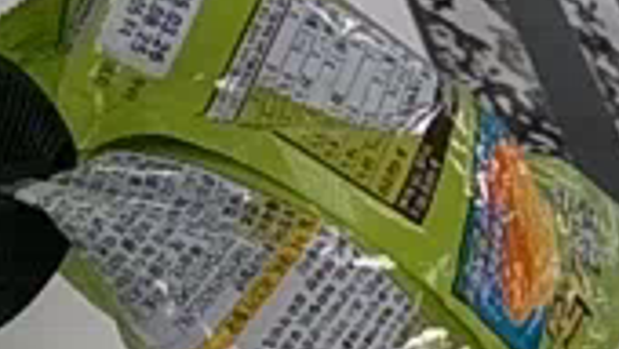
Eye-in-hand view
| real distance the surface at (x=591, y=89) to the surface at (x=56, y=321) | 7.7 ft. |
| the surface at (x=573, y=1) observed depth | 8.8 ft. |
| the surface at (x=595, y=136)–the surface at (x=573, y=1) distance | 2.0 ft. |
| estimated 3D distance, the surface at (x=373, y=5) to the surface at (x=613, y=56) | 7.5 ft. |
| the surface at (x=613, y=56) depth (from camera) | 8.7 ft. |
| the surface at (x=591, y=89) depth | 8.0 ft. |
